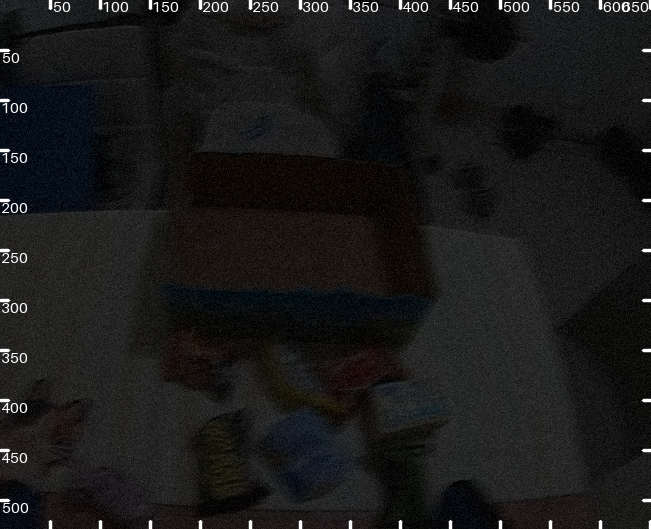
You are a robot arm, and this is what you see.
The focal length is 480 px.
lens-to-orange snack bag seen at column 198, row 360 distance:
53.5cm
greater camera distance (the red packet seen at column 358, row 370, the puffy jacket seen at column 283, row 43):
the puffy jacket
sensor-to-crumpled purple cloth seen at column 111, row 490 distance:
41.2cm
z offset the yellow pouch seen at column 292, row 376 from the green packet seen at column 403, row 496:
7.5cm
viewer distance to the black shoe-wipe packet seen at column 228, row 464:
47.4cm
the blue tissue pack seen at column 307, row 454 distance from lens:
49.6cm
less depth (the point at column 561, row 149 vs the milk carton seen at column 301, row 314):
the milk carton seen at column 301, row 314
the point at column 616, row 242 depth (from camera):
208.6cm
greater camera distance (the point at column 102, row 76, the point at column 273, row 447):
the point at column 102, row 76
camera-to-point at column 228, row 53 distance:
131.4cm
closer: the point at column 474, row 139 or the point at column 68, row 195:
the point at column 68, row 195
